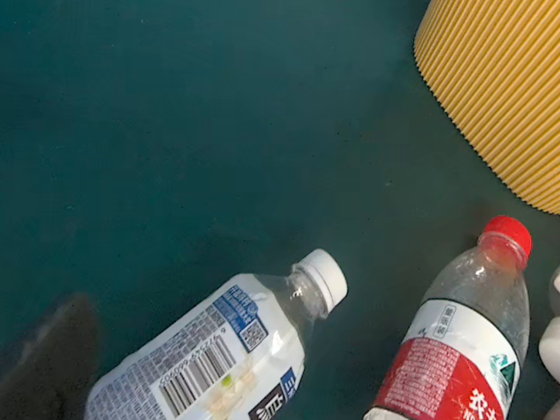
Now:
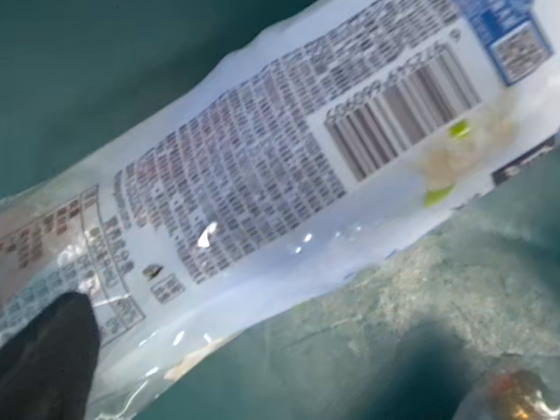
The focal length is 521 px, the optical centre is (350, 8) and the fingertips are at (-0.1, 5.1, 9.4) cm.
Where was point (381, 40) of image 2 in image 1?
[189, 341]
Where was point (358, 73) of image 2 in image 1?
[176, 358]
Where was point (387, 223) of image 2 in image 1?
out of view
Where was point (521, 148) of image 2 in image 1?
[262, 391]
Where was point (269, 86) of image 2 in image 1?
[130, 376]
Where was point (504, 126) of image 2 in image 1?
[249, 376]
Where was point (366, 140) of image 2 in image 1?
[180, 392]
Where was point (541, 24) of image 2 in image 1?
[262, 319]
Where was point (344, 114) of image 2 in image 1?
[169, 380]
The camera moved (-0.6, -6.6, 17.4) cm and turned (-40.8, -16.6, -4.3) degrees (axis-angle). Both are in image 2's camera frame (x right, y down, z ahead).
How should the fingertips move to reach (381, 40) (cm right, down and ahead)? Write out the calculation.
Match in image 1: (189, 341)
Lens distortion: small, but non-square pixels can throw off triangulation
Estimated depth: about 12.5 cm
Right of the camera = (x - centre x) * depth / focal length = (381 - 350) * 12.5 / 521 = 0.7 cm
Down from the camera = (y - centre y) * depth / focal length = (40 - 8) * 12.5 / 521 = 0.8 cm
From the fingertips = (right, down, depth) - fingertips = (0.7, 0.8, 12.5) - (-0.1, 5.1, 9.4) = (0.8, -4.3, 3.1) cm
Is that point where the fingertips would close? no
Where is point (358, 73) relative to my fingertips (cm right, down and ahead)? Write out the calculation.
Match in image 1: (176, 358)
Lens distortion: small, but non-square pixels can throw off triangulation
Estimated depth: about 12.2 cm
Right of the camera = (x - centre x) * depth / focal length = (358 - 350) * 12.2 / 521 = 0.2 cm
Down from the camera = (y - centre y) * depth / focal length = (73 - 8) * 12.2 / 521 = 1.5 cm
From the fingertips = (right, down, depth) - fingertips = (0.2, 1.5, 12.2) - (-0.1, 5.1, 9.4) = (0.3, -3.6, 2.8) cm
Is that point where the fingertips would close? no
